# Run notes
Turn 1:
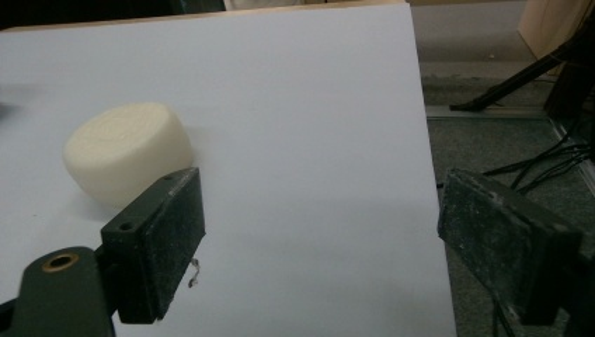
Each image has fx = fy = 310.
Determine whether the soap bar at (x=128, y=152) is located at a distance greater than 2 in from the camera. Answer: Yes
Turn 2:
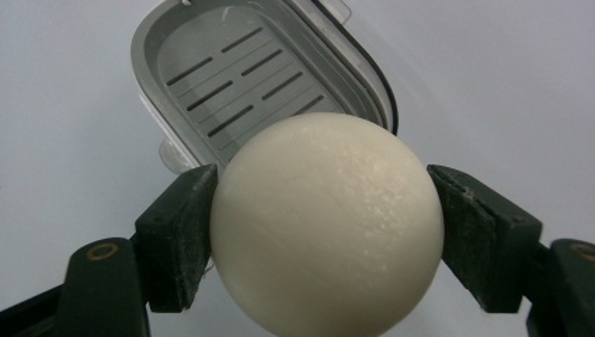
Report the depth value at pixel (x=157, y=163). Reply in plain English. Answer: Maybe 7.3 in.
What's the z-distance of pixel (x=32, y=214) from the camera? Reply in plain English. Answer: Its depth is about 7.5 in.
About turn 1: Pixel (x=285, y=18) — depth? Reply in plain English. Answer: Close to 14.6 in.
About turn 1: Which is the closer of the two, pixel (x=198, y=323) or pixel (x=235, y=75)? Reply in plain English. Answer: Looks like pixel (x=198, y=323).
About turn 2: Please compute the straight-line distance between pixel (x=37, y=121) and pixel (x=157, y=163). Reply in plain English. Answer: About 3.5 in, straight-line.
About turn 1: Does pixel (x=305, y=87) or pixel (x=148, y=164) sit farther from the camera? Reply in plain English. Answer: That would be pixel (x=305, y=87).
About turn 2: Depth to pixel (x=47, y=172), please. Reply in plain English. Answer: 7.6 in or so.
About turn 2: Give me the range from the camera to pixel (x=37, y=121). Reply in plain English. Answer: The camera is 7.8 in from pixel (x=37, y=121).
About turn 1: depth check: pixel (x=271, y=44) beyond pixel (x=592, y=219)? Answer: No
